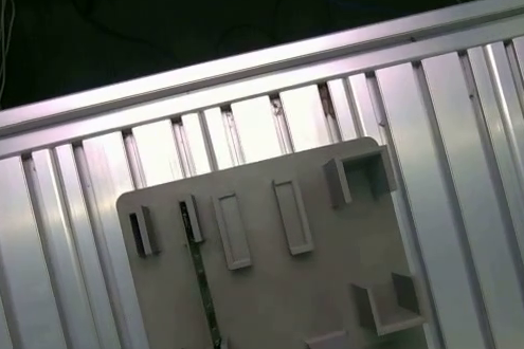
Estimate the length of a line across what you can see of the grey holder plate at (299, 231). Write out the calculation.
Actual span ≈ 20.5 cm
Opposite edges: (147, 330), (408, 269)
Apparent span = √((408 − 147)² + (330 − 269)²) = 268 px
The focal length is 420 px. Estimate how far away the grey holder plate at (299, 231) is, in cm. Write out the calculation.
Depth = focal length × actual span ÷ apparent span = 420 × 20.5 ÷ 268 = 32.1 cm
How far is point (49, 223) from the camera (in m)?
0.323
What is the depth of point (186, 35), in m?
1.164
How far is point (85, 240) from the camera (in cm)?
32.4
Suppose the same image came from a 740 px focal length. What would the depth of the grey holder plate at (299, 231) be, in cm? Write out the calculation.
Depth = focal length × actual span ÷ apparent span = 740 × 20.5 ÷ 268 = 56.6 cm
